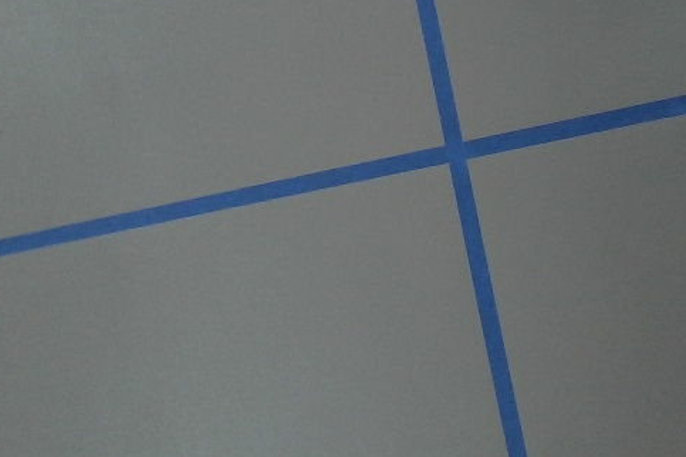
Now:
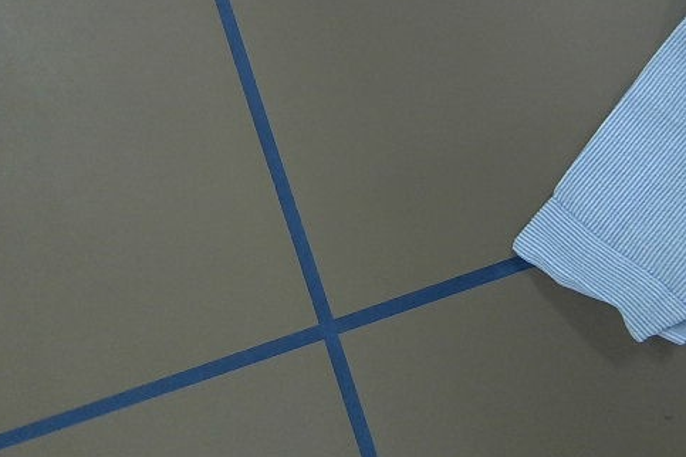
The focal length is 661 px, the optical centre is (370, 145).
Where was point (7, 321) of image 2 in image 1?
[83, 101]
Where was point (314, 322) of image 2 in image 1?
[440, 143]
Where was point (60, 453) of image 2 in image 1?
[133, 253]
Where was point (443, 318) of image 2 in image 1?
[598, 155]
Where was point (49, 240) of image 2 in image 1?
[136, 14]
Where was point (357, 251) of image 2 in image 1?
[502, 66]
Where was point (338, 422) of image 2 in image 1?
[456, 257]
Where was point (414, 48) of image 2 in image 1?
out of view
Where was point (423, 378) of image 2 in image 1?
[564, 220]
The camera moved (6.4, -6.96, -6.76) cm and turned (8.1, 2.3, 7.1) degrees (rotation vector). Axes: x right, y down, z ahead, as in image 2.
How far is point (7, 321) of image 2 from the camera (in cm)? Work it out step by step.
In image 1: (83, 101)
Lens distortion: small
With the camera's turn undone = (83, 101) rotated by (-8.1, -2.3, -7.1) degrees = (52, 233)
Parallax in y = 233 - 321 = -88 px
Pixels from centre = 233 - 145 = 88 px
Depth = (focal length * move down - pixels from centre * move ahead) / parallax = (661 * (-6.96) - 88 * (-6.76)) / (-88) = (-4600.56 - (-594.88)) / (-88) = -4005.68 / (-88) = 45.5 cm
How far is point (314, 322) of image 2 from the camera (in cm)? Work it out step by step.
In image 1: (440, 143)
Lens distortion: small
With the camera's turn undone = (440, 143) rotated by (-8.1, -2.3, -7.1) degrees = (419, 230)
Parallax in x = 419 - 314 = 105 px
Pixels from centre = 419 - 370 = 49 px
Depth = (focal length * move right - pixels from centre * move ahead) / parallax = (661 * 6.4 - 49 * (-6.76)) / 105 = (4230.4 - (-331.24)) / 105 = 4561.64 / 105 = 43.4 cm
